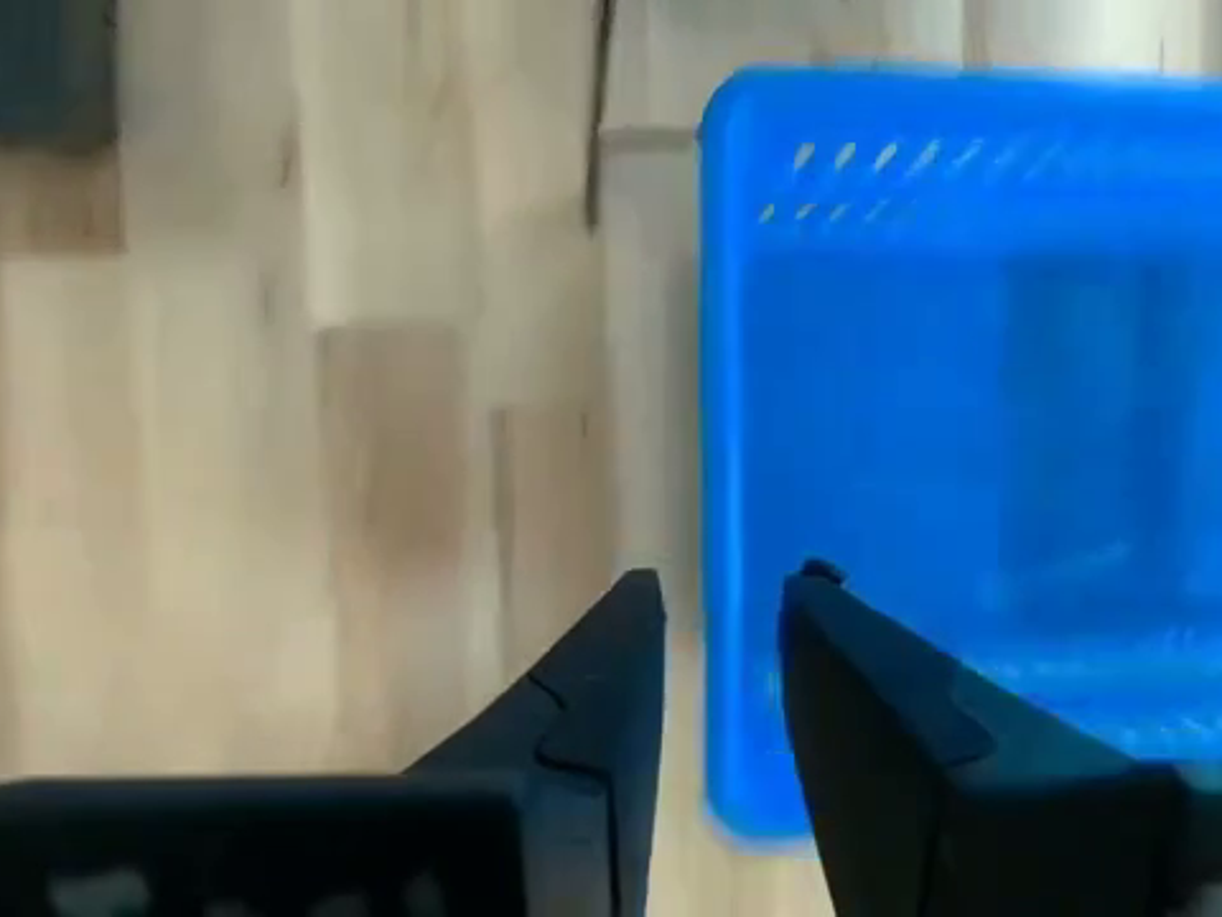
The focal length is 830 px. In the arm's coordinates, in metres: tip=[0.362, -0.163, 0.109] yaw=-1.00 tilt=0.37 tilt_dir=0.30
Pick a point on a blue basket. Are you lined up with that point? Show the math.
Blue basket: at (1070, 327)
Where the gripper would land: (640, 531)
Error right in the image ≈ 0.121 m
Error up in the image ≈ 0.057 m
Image right, in the arm's axes = (cos(yaw), sin(yaw)) = (cos(-1.00), sin(-1.00)) = (0.540, -0.841)
Image up, in the arm's axes = (-sin(yaw), cos(yaw)) = (0.841, 0.540)
Move = error right × image right + error up × image up = 0.121 × (0.540, -0.841) + 0.057 × (0.841, 0.540) = (0.113, -0.071) m
New position = tip + move = (0.362, -0.163) + (0.113, -0.071) = (0.475, -0.234) m
Length of the move = √(0.113² + (-0.071)²) = 0.133 m
Lined up (within 0.02 m)? 0.133 ≥ 0.02, so no
